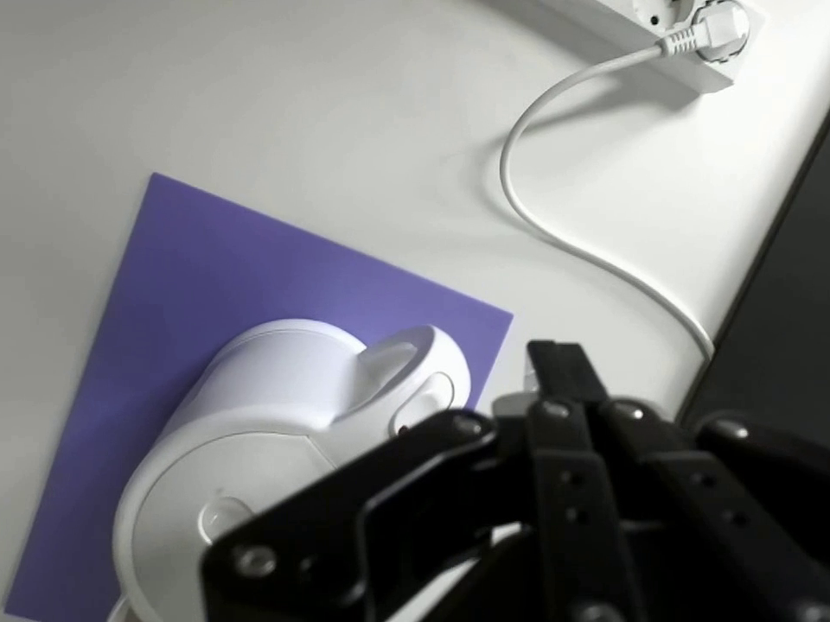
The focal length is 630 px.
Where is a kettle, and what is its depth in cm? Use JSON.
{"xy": [232, 484], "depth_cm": 26.3}
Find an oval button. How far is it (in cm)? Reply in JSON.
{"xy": [427, 397], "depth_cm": 28.3}
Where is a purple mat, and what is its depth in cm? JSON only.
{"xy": [181, 250], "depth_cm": 41.6}
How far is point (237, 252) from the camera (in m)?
0.42
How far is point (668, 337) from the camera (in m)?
0.47
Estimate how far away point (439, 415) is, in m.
0.12
